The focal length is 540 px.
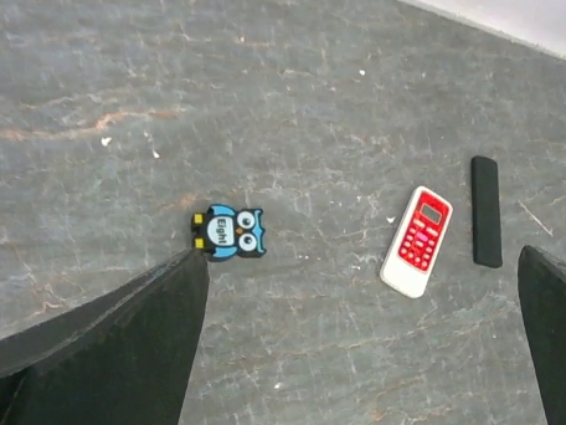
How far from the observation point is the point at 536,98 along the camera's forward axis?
2.574ft

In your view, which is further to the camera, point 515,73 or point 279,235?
point 515,73

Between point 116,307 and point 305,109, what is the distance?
0.555m

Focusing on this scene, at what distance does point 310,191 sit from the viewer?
0.604 meters

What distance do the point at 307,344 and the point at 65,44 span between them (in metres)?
0.390

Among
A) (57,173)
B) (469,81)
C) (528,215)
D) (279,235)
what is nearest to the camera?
(57,173)

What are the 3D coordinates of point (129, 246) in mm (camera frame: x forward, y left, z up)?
(526, 139, -31)

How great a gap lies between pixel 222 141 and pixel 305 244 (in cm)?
14.2

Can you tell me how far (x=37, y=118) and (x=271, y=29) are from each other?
28.3 cm

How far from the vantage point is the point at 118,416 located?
102 millimetres

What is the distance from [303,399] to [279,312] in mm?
86

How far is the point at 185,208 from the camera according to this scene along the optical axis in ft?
1.818

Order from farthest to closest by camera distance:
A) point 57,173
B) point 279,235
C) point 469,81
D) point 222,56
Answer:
1. point 469,81
2. point 222,56
3. point 279,235
4. point 57,173

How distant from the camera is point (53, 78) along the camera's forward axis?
1.838ft

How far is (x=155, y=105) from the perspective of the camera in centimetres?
58.3

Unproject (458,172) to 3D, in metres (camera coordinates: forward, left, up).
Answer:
(0.680, -0.231, 0.053)

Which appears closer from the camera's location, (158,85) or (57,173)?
(57,173)

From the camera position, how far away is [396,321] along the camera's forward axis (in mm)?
580

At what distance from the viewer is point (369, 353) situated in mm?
558

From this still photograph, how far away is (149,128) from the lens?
57.2 centimetres

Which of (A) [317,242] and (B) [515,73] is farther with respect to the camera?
(B) [515,73]

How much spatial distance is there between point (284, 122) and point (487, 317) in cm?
33.3

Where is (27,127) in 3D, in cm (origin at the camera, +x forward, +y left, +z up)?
(53.7, 23.3, 8.0)
